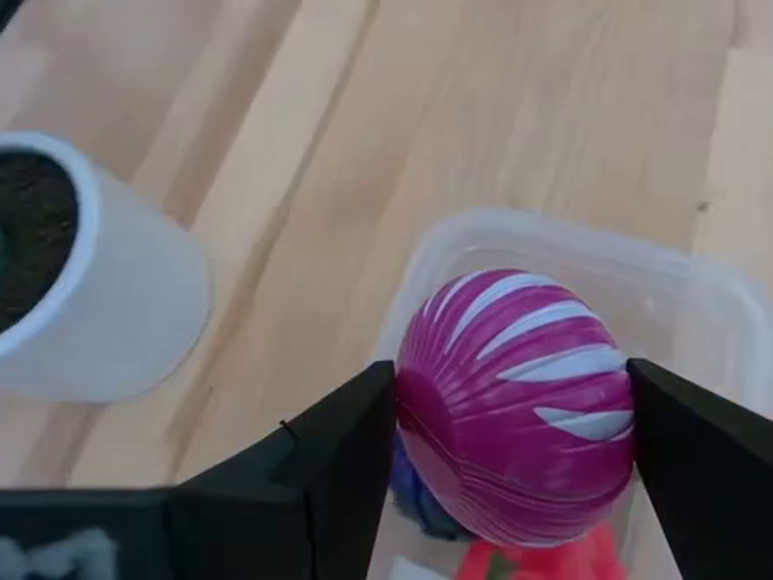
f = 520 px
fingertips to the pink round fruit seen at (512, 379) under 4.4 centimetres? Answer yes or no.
Yes
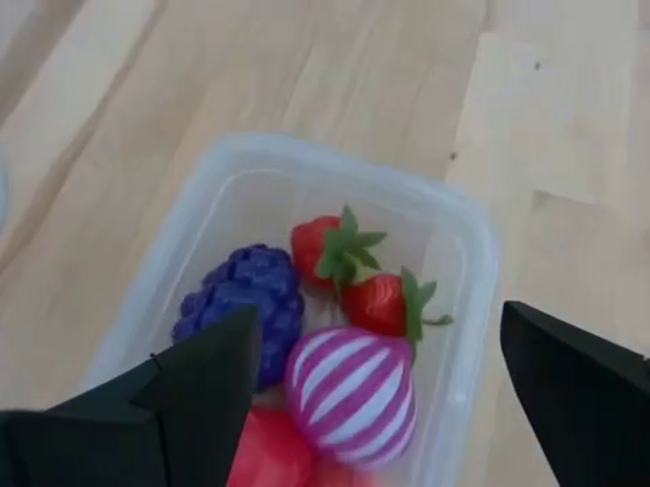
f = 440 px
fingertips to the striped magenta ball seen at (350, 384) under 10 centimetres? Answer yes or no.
Yes
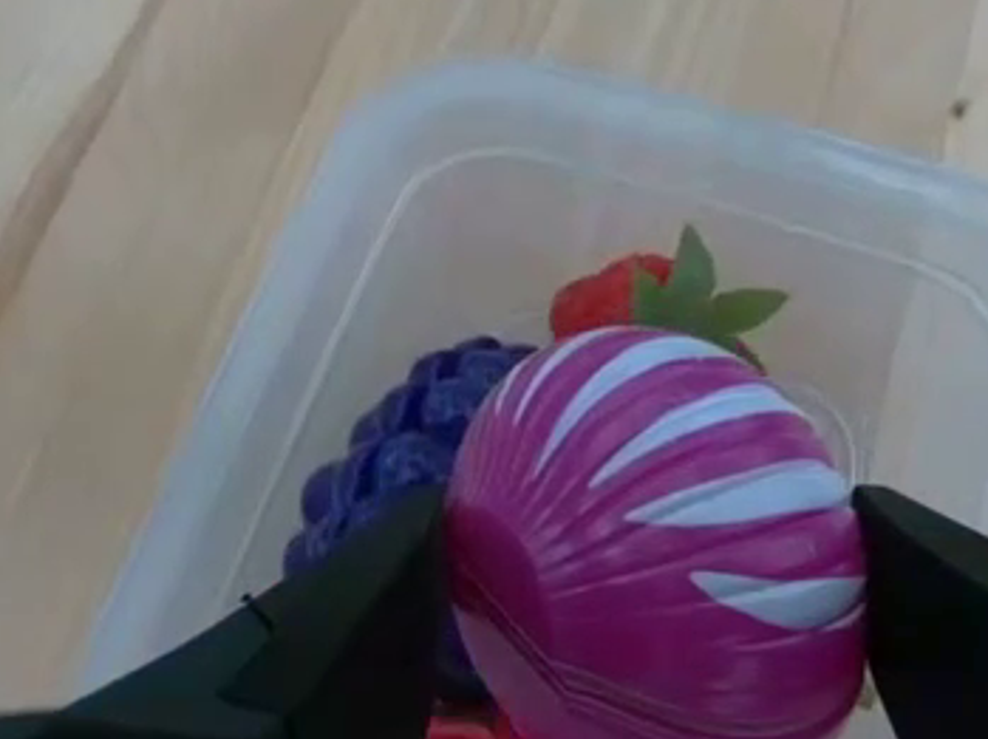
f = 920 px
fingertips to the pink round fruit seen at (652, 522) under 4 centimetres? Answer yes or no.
Yes
